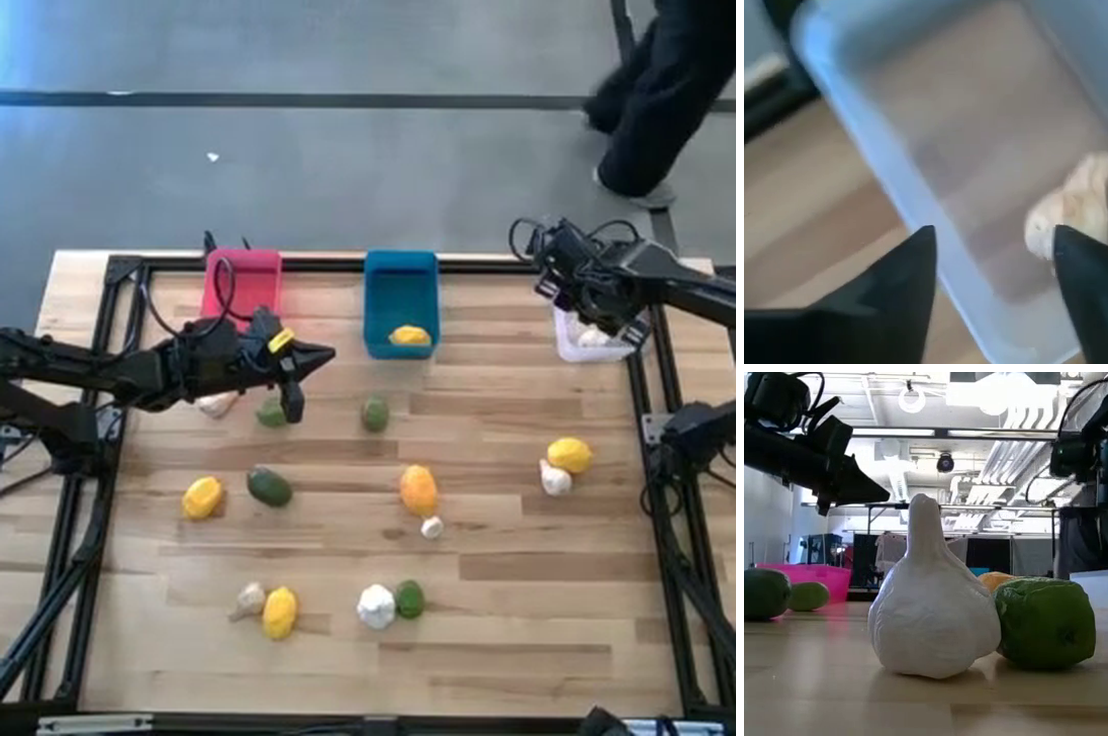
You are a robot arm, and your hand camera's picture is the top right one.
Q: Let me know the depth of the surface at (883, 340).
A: About 5.5 centimetres
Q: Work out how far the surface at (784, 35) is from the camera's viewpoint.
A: About 20.1 centimetres
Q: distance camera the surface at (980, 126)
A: About 20.5 centimetres
